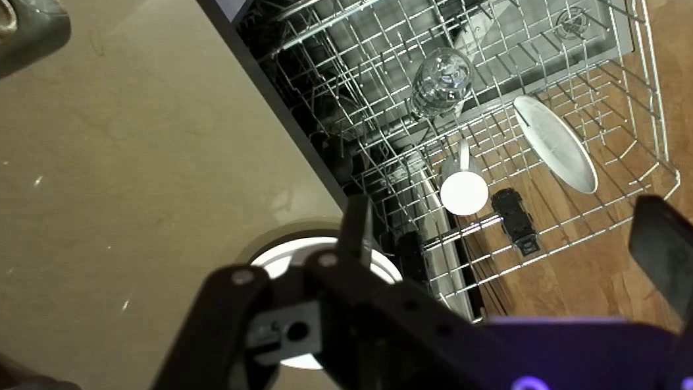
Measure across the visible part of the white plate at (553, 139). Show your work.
True span ≈ 19.8 cm
Edges: (516, 97), (596, 189)
Span in the image = √((596 − 516)² + (189 − 97)²) = 122 px
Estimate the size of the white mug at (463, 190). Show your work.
True span ≈ 10.6 cm
Edges: (448, 158), (474, 213)
Span in the image = √((474 − 448)² + (213 − 158)²) = 61 px
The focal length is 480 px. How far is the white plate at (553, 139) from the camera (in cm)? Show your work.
Depth = focal length × true span ÷ span in the image = 480 × 19.8 ÷ 122 = 77.9 cm
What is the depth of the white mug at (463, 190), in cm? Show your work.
Depth = focal length × true span ÷ span in the image = 480 × 10.6 ÷ 61 = 83.4 cm
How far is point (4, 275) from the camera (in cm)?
52.3
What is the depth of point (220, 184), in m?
0.506
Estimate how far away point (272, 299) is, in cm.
10.9
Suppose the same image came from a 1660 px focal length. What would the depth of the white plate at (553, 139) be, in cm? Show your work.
Depth = focal length × true span ÷ span in the image = 1660 × 19.8 ÷ 122 = 269.4 cm
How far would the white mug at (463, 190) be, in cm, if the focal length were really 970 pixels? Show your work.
Depth = focal length × true span ÷ span in the image = 970 × 10.6 ÷ 61 = 168.6 cm
